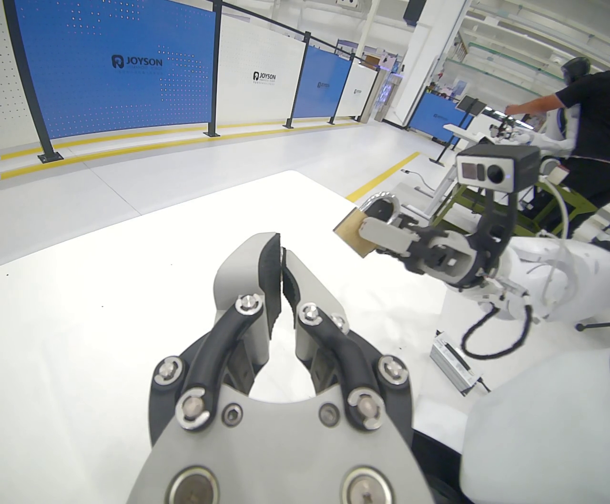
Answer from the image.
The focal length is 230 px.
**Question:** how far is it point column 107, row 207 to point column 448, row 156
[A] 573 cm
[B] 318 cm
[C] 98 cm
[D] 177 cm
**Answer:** A

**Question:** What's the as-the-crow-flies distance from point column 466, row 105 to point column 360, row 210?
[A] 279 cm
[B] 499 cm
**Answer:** B

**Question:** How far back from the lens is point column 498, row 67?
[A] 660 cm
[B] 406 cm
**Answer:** B

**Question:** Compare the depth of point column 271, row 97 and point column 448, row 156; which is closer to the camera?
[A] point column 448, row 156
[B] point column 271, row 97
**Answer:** B

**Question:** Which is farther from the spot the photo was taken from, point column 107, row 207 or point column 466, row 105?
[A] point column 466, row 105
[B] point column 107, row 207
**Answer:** A

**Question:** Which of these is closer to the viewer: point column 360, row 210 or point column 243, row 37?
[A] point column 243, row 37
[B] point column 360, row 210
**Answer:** B

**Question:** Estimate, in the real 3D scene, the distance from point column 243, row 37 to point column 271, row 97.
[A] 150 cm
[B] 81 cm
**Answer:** B

